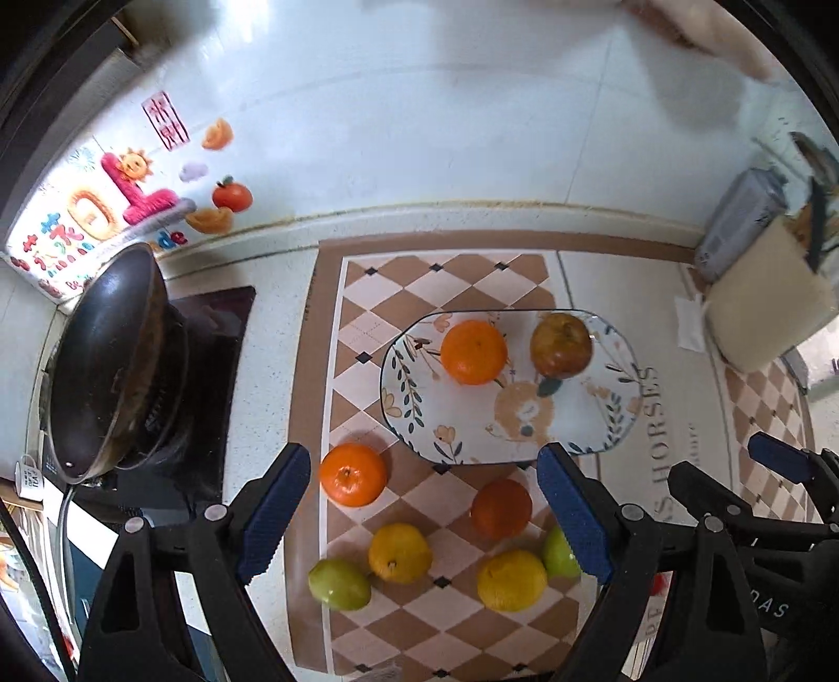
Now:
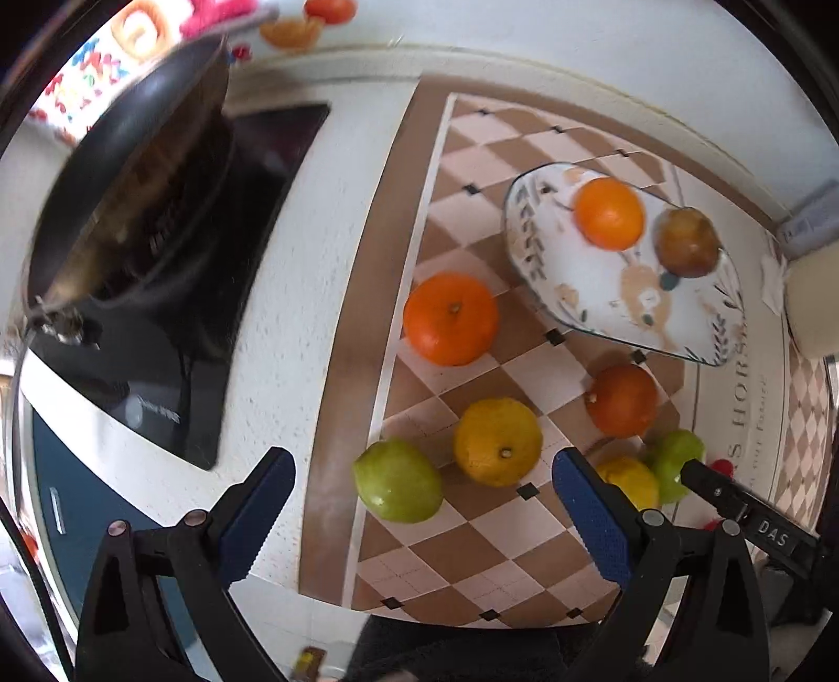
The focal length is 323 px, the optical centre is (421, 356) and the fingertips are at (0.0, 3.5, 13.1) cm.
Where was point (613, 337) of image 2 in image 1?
[483, 462]
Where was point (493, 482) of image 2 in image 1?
[398, 581]
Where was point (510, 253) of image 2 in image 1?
[386, 417]
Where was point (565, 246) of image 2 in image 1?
[441, 391]
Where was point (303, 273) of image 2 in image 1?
[256, 444]
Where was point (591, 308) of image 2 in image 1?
[466, 440]
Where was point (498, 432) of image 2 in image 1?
[387, 551]
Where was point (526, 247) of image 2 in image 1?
[405, 404]
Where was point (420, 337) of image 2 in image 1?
[331, 491]
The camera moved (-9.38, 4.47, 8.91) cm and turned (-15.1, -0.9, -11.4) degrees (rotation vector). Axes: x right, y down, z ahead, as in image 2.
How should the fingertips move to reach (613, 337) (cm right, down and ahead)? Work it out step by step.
In image 1: (483, 462)
Lens distortion: too large to triangulate
Estimated depth ≈ 20.8 cm
Right of the camera ≈ 14.2 cm
Down from the camera ≈ -1.4 cm
Offset = (right, down, depth) - fingertips = (14.2, -1.4, 20.8) - (0.0, 3.5, 13.1) = (14.2, -4.9, 7.7) cm
If I closed now, would that point be between the fingertips? no
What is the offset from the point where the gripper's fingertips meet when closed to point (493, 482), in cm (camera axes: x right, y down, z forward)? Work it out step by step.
In image 1: (398, 581)
Lens distortion: too large to triangulate
Estimated depth ≈ 18.4 cm
Right of the camera ≈ 4.4 cm
Down from the camera ≈ 7.7 cm
Offset = (right, down, depth) - fingertips = (4.4, 7.7, 18.4) - (0.0, 3.5, 13.1) = (4.4, 4.2, 5.3) cm
If I closed now, would that point be between the fingertips? no
